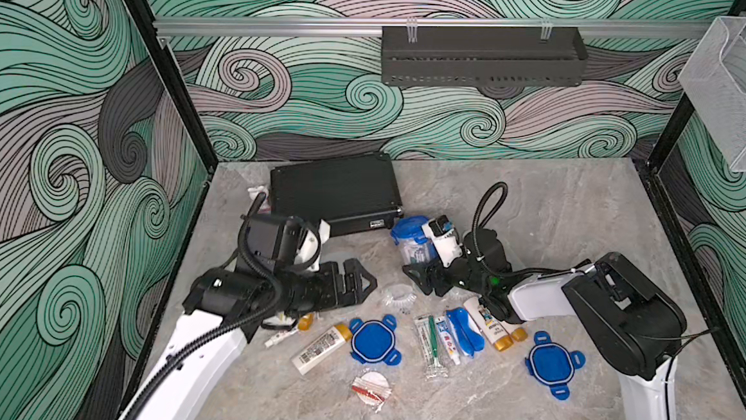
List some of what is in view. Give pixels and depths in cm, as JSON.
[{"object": "white tube orange cap", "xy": [341, 334], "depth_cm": 91.0}, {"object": "blue toothbrush packet", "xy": [468, 338], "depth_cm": 92.1}, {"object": "round red white packet", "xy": [372, 388], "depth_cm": 85.9}]
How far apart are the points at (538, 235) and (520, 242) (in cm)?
4.8
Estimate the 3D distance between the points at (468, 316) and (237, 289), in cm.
55.0
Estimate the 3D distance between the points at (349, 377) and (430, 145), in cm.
62.4
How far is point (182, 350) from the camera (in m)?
0.456
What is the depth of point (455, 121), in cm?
118.7
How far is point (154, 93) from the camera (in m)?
1.017
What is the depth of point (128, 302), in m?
0.924
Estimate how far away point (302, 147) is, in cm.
124.7
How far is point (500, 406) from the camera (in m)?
0.845
